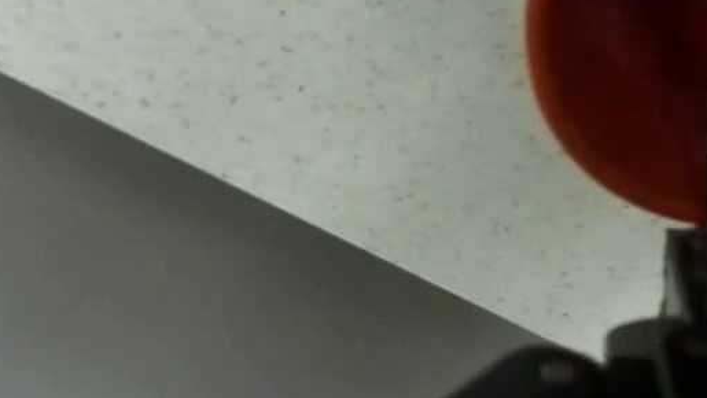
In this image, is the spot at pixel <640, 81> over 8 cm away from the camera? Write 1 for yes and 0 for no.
1
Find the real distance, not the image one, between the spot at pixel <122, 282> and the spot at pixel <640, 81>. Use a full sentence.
The straight-line distance between the spot at pixel <122, 282> and the spot at pixel <640, 81> is 20.2 cm.
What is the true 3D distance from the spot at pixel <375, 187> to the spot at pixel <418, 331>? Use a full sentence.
The distance separating the spot at pixel <375, 187> and the spot at pixel <418, 331> is roughly 9.7 cm.
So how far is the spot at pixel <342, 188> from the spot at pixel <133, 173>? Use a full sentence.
The spot at pixel <342, 188> and the spot at pixel <133, 173> are 9.4 cm apart.
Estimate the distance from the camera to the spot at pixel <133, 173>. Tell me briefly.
The depth of the spot at pixel <133, 173> is 35.3 cm.
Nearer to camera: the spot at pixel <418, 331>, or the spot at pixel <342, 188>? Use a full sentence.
Of the spot at pixel <418, 331> and the spot at pixel <342, 188>, nearest the camera position is the spot at pixel <342, 188>.
